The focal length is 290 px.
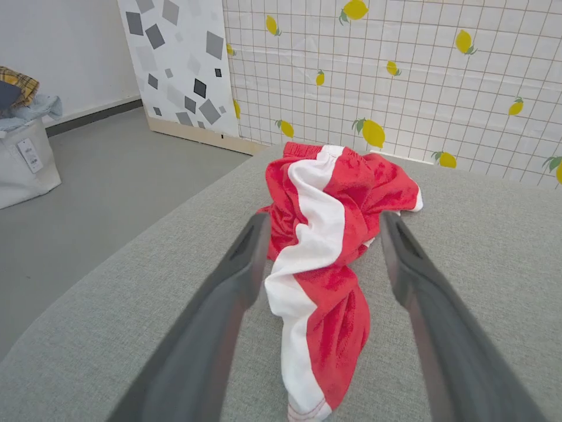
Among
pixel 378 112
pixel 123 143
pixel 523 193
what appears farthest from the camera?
pixel 123 143

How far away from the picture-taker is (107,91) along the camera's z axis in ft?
5.51

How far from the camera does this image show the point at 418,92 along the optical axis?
2.671ft

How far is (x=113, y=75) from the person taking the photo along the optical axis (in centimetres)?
167.1

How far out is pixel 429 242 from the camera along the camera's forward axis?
0.943ft

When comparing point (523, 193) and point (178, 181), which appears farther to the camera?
point (178, 181)

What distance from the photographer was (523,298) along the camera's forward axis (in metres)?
0.23

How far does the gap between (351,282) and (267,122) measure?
102.8 centimetres

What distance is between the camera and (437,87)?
2.563 feet

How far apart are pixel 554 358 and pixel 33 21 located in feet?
6.36

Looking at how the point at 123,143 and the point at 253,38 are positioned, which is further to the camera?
the point at 123,143

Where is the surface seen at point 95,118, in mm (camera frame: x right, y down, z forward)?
(-1060, -534, 1720)

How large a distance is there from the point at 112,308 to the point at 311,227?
18.7cm

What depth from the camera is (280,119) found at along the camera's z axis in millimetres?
1107

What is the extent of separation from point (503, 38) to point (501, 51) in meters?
0.03

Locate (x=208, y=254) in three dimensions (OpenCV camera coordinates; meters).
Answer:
(-0.074, 0.044, 0.304)

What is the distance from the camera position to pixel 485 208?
1.082 ft

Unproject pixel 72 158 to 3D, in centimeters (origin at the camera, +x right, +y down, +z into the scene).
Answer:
(-94.8, -24.2, 138.8)

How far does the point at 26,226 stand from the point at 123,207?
0.30 m

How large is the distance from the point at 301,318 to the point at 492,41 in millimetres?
873

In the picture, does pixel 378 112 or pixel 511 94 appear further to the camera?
pixel 378 112

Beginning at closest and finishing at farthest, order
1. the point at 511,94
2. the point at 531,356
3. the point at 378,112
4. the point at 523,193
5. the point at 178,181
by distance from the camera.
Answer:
the point at 531,356 → the point at 523,193 → the point at 511,94 → the point at 378,112 → the point at 178,181

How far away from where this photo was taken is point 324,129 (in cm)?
103.7
